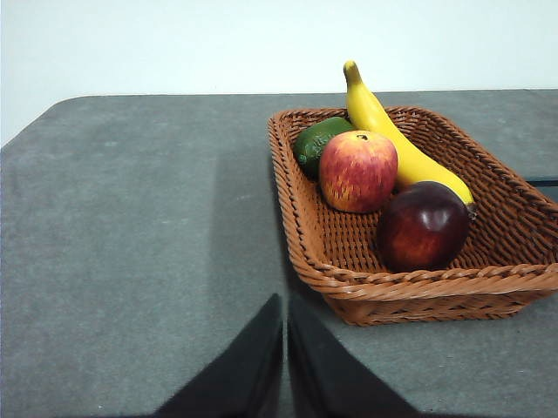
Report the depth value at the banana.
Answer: 36.1 cm
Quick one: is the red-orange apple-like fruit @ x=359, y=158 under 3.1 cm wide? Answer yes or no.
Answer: No
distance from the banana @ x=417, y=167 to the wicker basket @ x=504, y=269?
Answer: 15.4 cm
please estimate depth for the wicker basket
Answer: 22.5 cm
